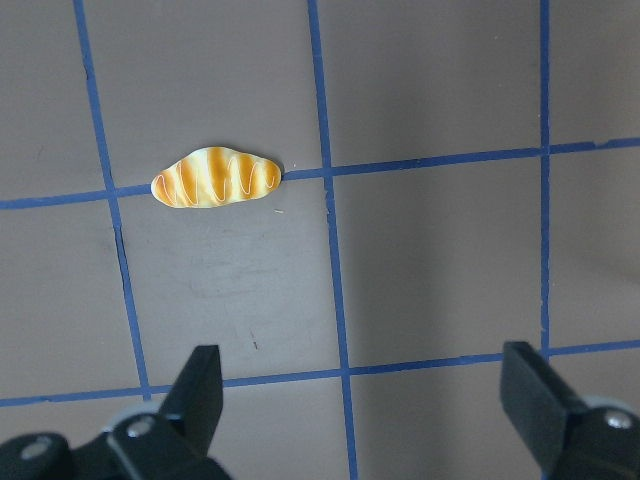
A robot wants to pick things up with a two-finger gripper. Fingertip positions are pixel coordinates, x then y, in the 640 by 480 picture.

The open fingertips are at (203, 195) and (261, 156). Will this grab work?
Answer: No

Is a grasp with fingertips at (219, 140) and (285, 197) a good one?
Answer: No

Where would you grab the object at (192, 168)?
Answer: [[213, 137], [222, 214]]

